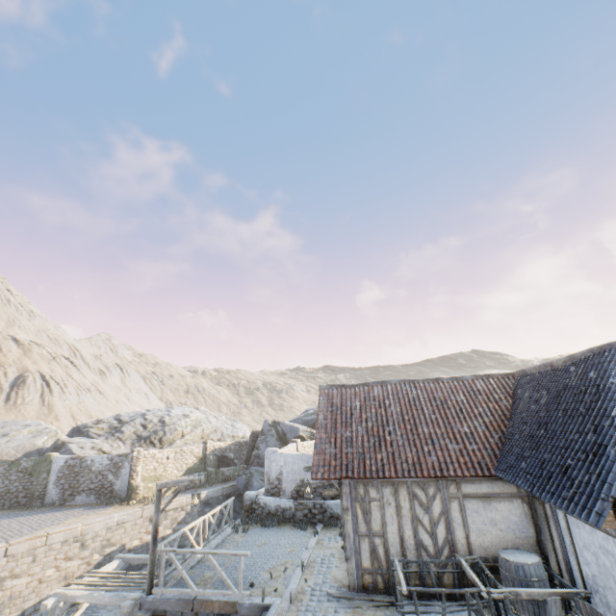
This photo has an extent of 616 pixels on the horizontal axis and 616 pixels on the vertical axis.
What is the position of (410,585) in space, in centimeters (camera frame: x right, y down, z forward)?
(270, 732, 812)

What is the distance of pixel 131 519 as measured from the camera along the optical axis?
58.2ft

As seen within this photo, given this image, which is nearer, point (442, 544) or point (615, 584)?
point (615, 584)

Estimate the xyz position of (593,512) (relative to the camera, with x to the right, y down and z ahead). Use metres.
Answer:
(4.60, 3.30, 4.97)

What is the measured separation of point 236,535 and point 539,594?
11.5m

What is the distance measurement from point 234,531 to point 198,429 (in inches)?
812

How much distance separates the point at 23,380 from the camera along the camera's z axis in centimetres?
4847

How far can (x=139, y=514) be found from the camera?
59.4ft

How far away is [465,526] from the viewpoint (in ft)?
28.4

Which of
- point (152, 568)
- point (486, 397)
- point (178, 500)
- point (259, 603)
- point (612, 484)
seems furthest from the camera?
point (178, 500)

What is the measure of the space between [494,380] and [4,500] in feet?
101

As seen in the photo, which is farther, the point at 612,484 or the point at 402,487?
the point at 402,487

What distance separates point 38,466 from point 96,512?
6936 millimetres

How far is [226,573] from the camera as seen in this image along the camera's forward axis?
33.8 feet

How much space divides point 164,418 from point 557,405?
3416 centimetres

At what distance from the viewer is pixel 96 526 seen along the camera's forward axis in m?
16.4

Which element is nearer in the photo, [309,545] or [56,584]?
[309,545]

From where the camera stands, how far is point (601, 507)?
16.2 feet

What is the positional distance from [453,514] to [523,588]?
223 centimetres

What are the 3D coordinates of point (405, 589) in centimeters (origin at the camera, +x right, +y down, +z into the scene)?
(217, 626, 684)

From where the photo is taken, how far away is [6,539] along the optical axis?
14.6 metres

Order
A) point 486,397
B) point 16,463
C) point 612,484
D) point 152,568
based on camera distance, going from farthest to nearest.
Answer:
1. point 16,463
2. point 486,397
3. point 152,568
4. point 612,484

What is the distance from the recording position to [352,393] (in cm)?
1282
